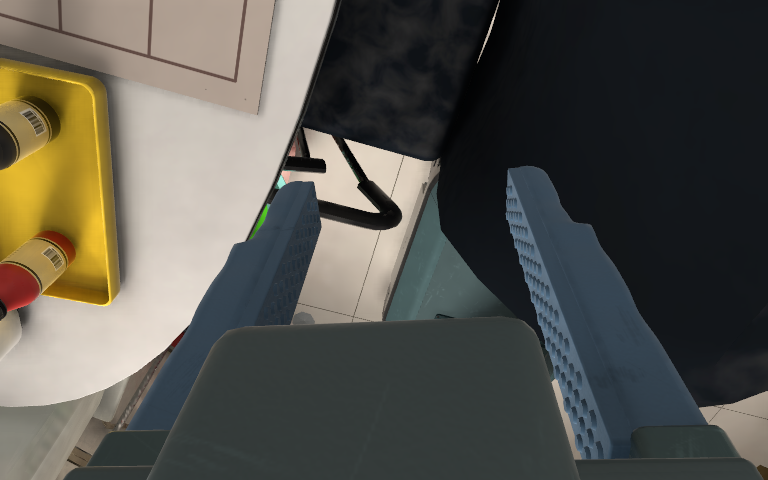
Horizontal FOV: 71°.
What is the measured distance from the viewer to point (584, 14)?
44.3 centimetres

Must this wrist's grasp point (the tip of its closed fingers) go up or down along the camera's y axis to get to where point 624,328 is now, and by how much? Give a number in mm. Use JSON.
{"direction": "down", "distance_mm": 29}

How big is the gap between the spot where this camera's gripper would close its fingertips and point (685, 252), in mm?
232

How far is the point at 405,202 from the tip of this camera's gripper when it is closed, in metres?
1.22

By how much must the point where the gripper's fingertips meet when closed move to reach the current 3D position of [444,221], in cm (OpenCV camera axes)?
(6.4, -0.9, 46.9)

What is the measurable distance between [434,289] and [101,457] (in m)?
1.13

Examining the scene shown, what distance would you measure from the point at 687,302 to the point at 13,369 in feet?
2.39

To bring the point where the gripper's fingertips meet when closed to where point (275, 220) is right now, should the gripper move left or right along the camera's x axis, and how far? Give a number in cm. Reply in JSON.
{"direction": "left", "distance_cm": 3.8}

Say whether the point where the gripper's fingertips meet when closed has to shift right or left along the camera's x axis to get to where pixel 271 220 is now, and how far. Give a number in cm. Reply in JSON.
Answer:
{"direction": "left", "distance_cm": 3.9}

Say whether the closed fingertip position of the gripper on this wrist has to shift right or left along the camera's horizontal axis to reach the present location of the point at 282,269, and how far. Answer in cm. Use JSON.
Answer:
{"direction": "left", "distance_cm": 3.3}

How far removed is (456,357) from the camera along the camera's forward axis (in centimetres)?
4.6

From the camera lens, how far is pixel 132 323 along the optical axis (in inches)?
23.92

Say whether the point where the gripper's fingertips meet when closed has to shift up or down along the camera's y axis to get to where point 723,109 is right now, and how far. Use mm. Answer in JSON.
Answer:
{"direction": "up", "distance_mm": 61}

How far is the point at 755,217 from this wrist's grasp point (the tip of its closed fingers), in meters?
0.22

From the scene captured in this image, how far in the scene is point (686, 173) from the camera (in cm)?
32.7

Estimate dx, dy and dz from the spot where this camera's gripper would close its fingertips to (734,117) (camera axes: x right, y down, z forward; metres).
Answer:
(0.187, -0.055, 0.130)

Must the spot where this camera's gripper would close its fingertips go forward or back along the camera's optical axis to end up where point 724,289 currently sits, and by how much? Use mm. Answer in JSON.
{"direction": "forward", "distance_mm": 128}

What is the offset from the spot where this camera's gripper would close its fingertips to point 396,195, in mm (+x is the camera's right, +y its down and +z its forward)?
(24, -101, 1202)

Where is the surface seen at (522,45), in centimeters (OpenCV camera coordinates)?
(16.0, -22.4, 61.5)

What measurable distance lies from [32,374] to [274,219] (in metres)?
0.67
